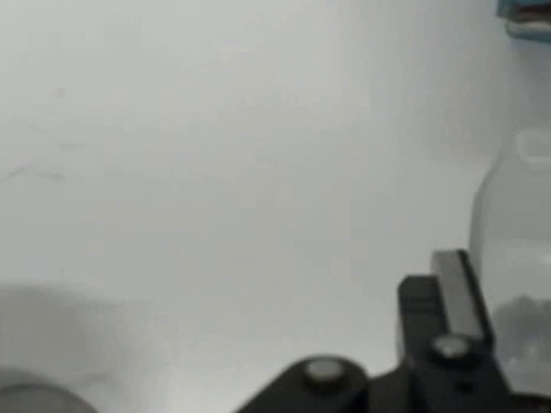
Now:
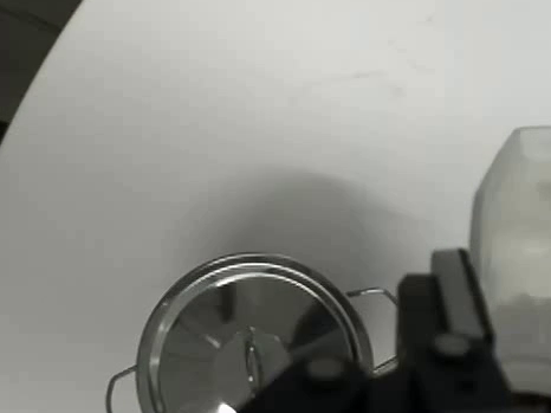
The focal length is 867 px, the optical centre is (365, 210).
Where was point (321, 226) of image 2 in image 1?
[39, 334]
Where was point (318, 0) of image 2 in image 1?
out of view
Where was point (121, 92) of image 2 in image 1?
out of view
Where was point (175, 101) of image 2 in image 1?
out of view
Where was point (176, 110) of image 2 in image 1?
out of view
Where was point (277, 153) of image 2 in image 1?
out of view
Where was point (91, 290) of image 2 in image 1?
out of view
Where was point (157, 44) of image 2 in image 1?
out of view
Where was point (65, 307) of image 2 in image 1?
out of view
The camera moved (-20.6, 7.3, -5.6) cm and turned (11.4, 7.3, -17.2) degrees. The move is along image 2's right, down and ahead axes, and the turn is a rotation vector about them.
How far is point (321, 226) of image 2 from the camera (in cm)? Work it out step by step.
In image 1: (39, 334)
Lens distortion: small
Corrected for the turn = (39, 334) rotated by (-11.4, -7.3, 17.2) degrees = (-161, 396)
Parallax in x = -161 − 321 = -482 px
Pixels from centre = -161 − 365 = -526 px
Depth = (focal length × move right − pixels from centre × move ahead) ÷ parallax = (867 × (-20.6) − (-526) × (-5.6)) ÷ (-482) = (-17860.2 − 2945.6) ÷ (-482) = -20805.8 ÷ (-482) = 43.2 cm
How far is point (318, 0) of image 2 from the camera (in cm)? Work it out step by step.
In image 1: out of view, so can't triangulate
Depth by eye ≈ 43.6 cm
